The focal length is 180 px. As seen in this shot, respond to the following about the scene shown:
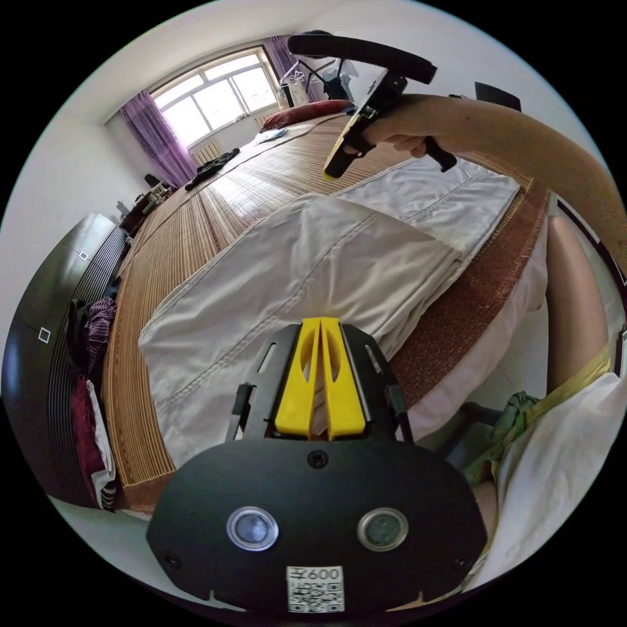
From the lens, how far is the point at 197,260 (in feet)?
1.35

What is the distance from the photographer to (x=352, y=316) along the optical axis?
0.20 metres

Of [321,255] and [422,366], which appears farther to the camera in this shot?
[321,255]

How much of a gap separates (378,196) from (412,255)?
20.7cm

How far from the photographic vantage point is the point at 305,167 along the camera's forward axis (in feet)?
1.59

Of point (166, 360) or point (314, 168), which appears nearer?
point (166, 360)

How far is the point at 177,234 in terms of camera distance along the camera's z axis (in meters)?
0.56

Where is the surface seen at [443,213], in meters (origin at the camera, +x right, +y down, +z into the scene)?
(0.230, -0.193, 0.256)

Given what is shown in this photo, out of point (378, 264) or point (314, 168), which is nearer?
point (378, 264)

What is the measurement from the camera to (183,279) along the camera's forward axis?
0.39 meters

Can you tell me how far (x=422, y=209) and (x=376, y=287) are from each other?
0.22 metres

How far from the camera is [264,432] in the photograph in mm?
59

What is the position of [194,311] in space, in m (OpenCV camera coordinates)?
(-0.202, -0.014, 0.266)

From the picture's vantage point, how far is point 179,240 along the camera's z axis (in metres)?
0.52

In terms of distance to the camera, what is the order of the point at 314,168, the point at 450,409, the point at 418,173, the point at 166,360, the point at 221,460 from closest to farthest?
the point at 221,460
the point at 450,409
the point at 166,360
the point at 418,173
the point at 314,168

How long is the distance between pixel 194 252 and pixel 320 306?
45.9 centimetres

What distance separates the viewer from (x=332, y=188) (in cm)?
37.8

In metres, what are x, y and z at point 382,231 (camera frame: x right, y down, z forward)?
(0.089, -0.120, 0.227)

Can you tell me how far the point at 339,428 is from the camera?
6.2 centimetres

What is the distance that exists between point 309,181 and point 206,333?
0.46 m

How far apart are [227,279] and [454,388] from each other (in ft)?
1.15

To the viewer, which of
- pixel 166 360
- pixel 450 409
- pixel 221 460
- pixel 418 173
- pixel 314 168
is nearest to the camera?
pixel 221 460

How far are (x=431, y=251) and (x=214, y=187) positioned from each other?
3.225 feet
